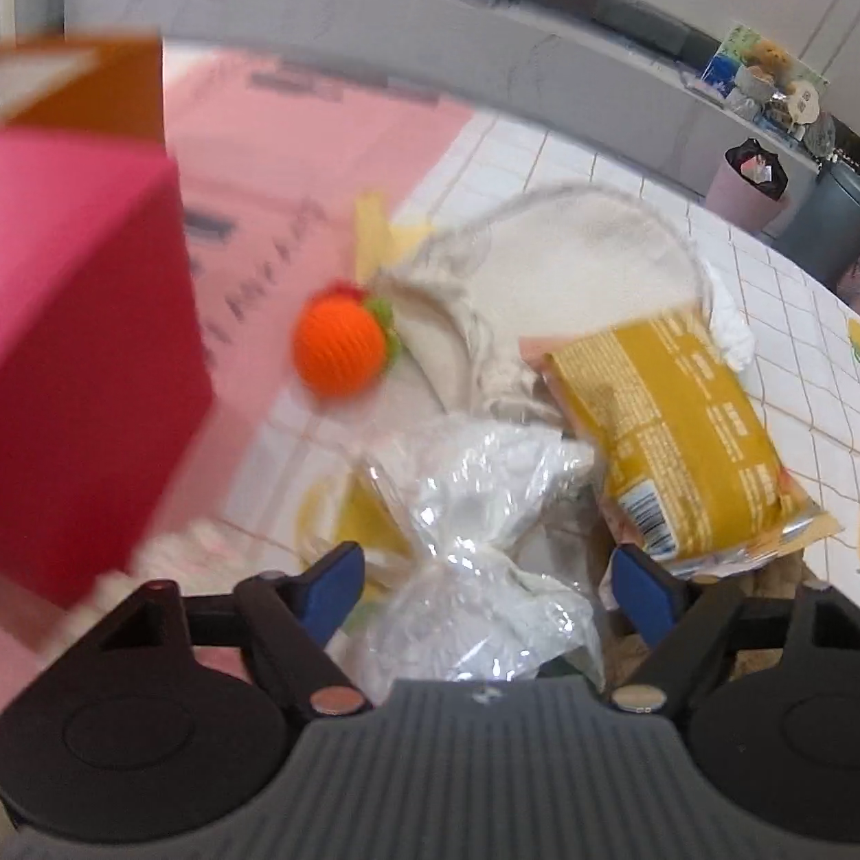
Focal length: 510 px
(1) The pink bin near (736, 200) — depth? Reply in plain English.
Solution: From the viewpoint of this photo, the pink bin near (736, 200) is 109.8 cm away.
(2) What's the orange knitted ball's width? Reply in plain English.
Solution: To grasp the orange knitted ball, the gripper must open about 3.8 cm.
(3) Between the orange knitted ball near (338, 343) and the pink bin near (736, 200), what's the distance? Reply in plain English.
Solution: distance from the orange knitted ball near (338, 343) to the pink bin near (736, 200) is roughly 124.7 cm
